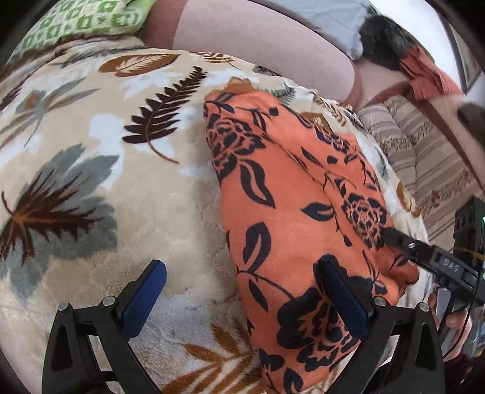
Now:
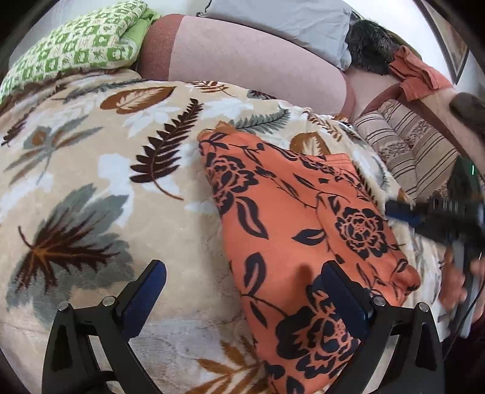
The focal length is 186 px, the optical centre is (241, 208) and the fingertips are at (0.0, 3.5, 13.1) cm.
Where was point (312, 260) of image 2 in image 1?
[321, 237]
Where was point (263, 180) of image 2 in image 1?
[271, 146]
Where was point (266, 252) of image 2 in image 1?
[272, 223]
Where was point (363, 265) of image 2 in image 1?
[368, 253]
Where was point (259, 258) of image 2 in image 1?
[263, 229]
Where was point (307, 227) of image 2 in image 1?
[316, 200]
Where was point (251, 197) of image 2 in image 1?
[257, 161]
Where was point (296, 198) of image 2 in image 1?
[304, 170]
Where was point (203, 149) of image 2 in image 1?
[207, 110]
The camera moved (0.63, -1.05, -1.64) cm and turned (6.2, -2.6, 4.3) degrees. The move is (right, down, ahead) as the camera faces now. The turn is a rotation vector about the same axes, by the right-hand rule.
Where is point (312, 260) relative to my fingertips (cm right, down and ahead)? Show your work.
In image 1: (321, 237)
Lens distortion: small
Corrected for the turn = (321, 237) rotated by (-6.2, 2.6, -4.3) degrees = (336, 252)
Disparity in x = 336 - 312 = 24 px
Pixels from centre = 336 - 241 = 95 px
Depth = (focal length × move right - pixels from centre × move ahead) / disparity = (186 × 0.63 - 95 × (-1.64)) / 24 = (117.18 - (-155.8)) / 24 = 272.98 / 24 = 11.4 cm
Right of the camera ≈ 4.7 cm
Down from the camera ≈ 3.4 cm
Offset = (right, down, depth) - fingertips = (4.7, 3.4, 11.4) - (0.0, 3.5, 13.1) = (4.7, -0.1, -1.7) cm
Between the fingers? maybe
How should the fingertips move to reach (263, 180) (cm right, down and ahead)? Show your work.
In image 1: (271, 146)
Lens distortion: too large to triangulate
Depth ≈ 15.1 cm
Right of the camera = (x - centre x) × depth / focal length = (263 - 241) × 15.1 / 186 = 1.8 cm
Down from the camera = (y - centre y) × depth / focal length = (180 - 208) × 15.1 / 186 = -2.3 cm
Offset = (right, down, depth) - fingertips = (1.8, -2.3, 15.1) - (0.0, 3.5, 13.1) = (1.8, -5.8, 2.0) cm
Between the fingers? no
